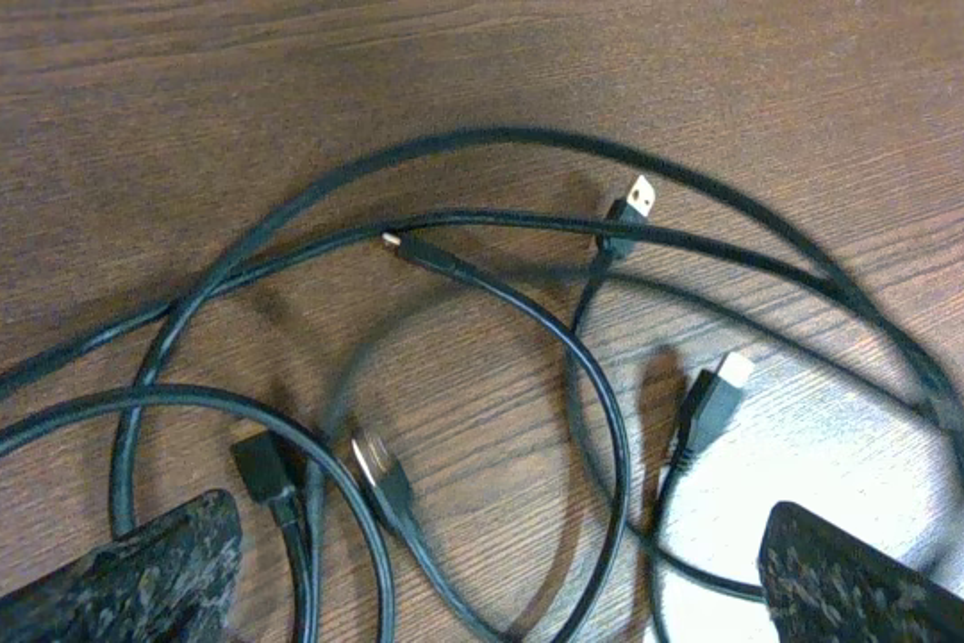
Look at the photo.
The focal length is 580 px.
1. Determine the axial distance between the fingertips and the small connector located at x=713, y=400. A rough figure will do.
12 centimeters.
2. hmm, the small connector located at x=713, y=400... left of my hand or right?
Right.
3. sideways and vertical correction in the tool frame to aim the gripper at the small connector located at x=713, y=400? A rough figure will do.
Right: 8 centimeters / down: 6 centimeters.
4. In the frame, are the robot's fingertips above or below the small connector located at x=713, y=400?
Below.
